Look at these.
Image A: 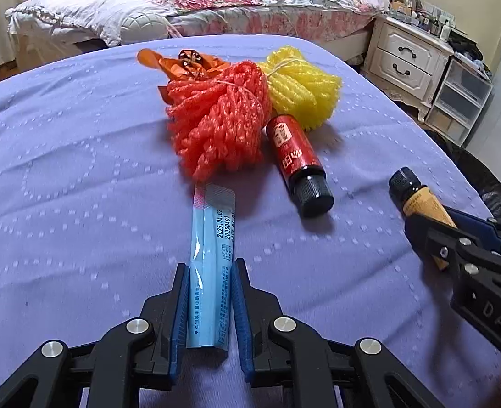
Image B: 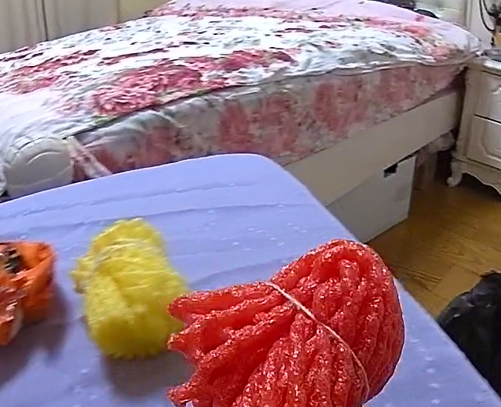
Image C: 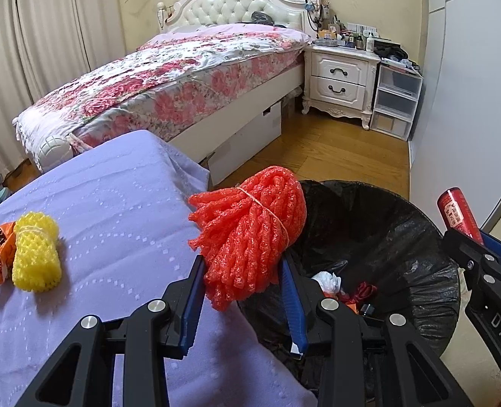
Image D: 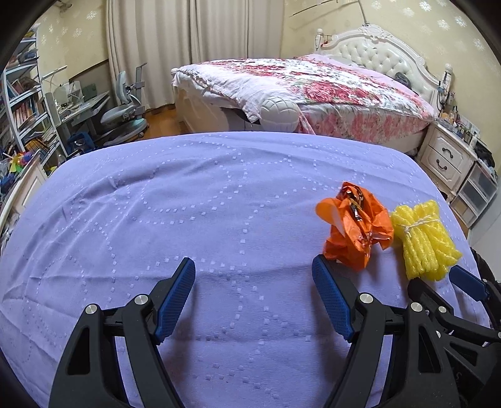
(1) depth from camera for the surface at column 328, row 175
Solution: Maybe 20.3 cm.
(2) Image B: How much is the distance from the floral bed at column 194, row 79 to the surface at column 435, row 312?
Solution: Somewhere around 85.7 cm.
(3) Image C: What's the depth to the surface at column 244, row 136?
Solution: Somewhere near 118.2 cm.
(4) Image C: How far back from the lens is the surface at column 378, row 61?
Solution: Maybe 114.7 cm.
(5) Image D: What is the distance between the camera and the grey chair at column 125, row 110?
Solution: That's 141.9 cm.
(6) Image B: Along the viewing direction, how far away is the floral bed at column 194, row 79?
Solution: The camera is 80.2 cm from the floral bed at column 194, row 79.
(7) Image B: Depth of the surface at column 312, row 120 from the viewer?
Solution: Roughly 101.3 cm from the viewpoint.
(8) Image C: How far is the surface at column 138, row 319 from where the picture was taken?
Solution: The surface at column 138, row 319 sits about 6.7 cm away.
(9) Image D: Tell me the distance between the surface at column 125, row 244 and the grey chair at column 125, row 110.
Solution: Approximately 202.8 cm.
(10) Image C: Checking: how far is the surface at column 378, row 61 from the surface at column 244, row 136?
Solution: The distance is about 105.7 cm.
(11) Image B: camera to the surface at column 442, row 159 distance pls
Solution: Roughly 186.4 cm.
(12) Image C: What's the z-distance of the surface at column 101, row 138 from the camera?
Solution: Depth: 50.6 cm.
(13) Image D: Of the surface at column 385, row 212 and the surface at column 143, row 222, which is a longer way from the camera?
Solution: I think the surface at column 143, row 222.
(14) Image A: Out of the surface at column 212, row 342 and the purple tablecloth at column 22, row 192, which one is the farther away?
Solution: Looks like the purple tablecloth at column 22, row 192.
